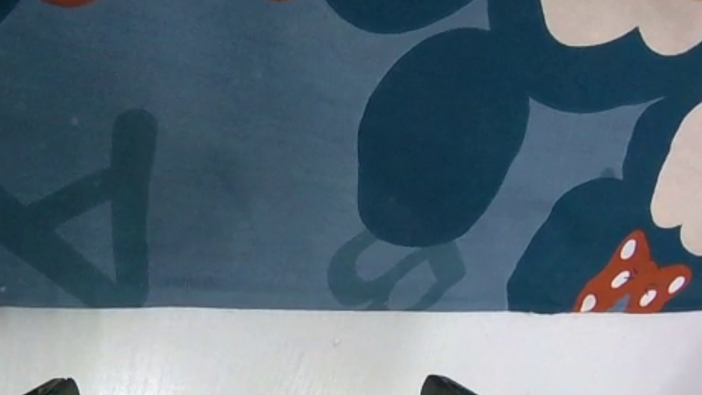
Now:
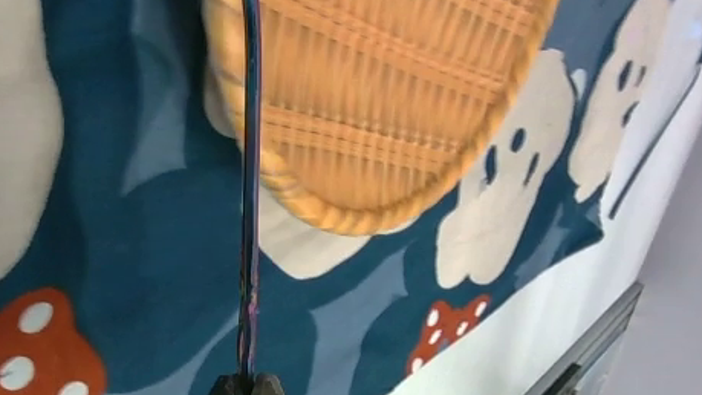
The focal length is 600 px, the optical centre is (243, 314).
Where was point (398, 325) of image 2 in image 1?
[597, 217]
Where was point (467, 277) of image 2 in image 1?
[678, 228]
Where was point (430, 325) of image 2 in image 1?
[622, 257]
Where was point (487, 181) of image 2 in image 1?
out of view
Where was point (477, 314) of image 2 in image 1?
[670, 291]
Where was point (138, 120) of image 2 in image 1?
out of view
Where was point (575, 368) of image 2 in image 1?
out of view
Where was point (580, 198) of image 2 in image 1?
out of view
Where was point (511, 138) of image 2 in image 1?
out of view
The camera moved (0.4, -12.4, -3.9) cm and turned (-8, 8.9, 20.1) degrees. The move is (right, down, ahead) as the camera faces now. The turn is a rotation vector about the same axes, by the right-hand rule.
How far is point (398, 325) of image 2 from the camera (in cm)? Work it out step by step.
Same point in image 1: (597, 217)
Lens distortion: small
Without the rotation = (597, 217) rotated by (8, -8.9, -20.1) degrees = (429, 41)
Disparity in y = 41 - 325 = -284 px
Pixels from centre = 41 - 314 = -273 px
Depth = (focal length * move down - pixels from centre * move ahead) / disparity = (600 * (-12.4) - (-273) * (-3.9)) / (-284) = (-7440 - 1064.7) / (-284) = -8504.7 / (-284) = 29.9 cm
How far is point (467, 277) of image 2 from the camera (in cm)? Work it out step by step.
Same point in image 1: (678, 228)
Lens distortion: small
Without the rotation = (678, 228) rotated by (8, -8.9, -20.1) degrees = (501, 29)
Disparity in y = 29 - 277 = -248 px
Pixels from centre = 29 - 314 = -285 px
Depth = (focal length * move down - pixels from centre * move ahead) / disparity = (600 * (-12.4) - (-285) * (-3.9)) / (-248) = (-7440 - 1111.5) / (-248) = -8551.5 / (-248) = 34.5 cm
